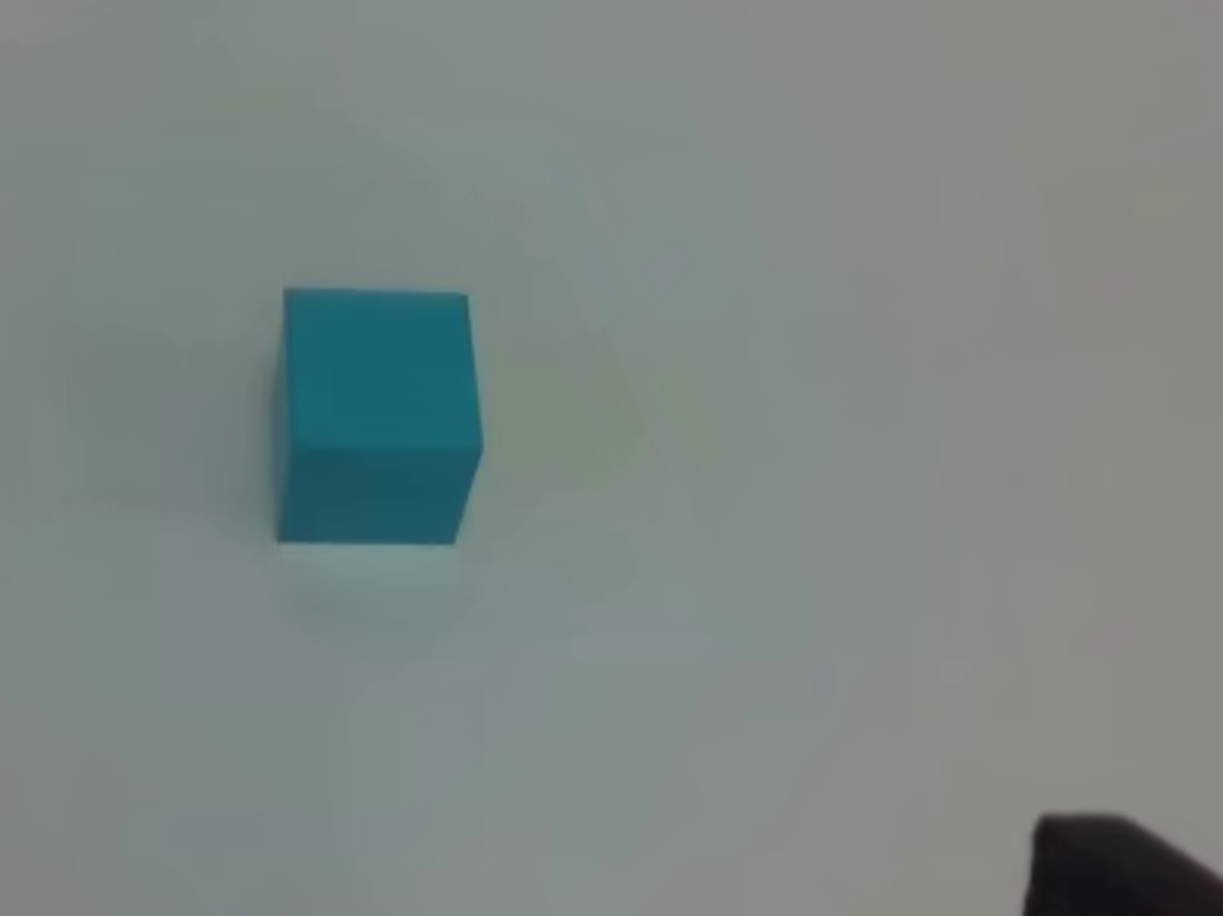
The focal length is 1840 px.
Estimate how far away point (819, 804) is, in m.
0.376
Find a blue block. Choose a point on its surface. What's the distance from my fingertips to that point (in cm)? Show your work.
Where the fingertips would meet: at (422, 878), depth ≈ 12.4 cm
Blue block: at (378, 433), depth ≈ 36.6 cm
Forward = object depth − fingertip depth = 36.6 − 12.4 = 24.2 cm
Right of the fingertips ≈ -0.2 cm
Down from the fingertips ≈ -2.9 cm
Distance = √(forward² + right² + down²) = √(24.2² + (-0.2)² + (-2.9)²) = 24.4 cm
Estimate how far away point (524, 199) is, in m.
0.458
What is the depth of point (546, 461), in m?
0.415
